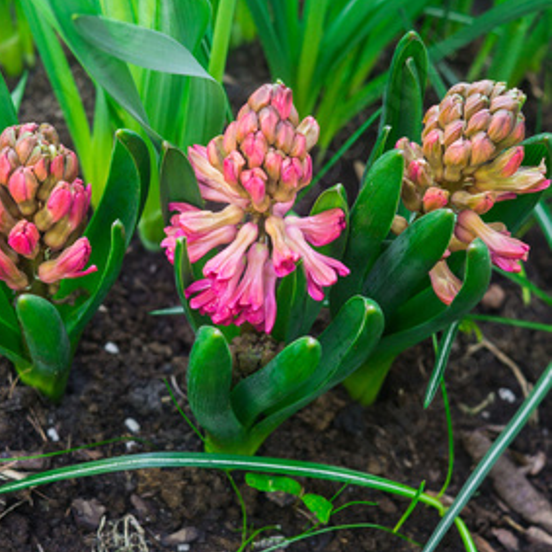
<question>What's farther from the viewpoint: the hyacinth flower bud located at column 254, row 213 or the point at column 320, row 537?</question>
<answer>point at column 320, row 537</answer>
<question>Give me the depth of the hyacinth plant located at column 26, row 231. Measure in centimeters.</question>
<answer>47.2</answer>
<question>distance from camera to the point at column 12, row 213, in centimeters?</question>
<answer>47.8</answer>
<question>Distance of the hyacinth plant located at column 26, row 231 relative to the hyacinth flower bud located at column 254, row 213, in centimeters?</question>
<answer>8.1</answer>
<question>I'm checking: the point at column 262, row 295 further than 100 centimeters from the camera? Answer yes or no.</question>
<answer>no</answer>
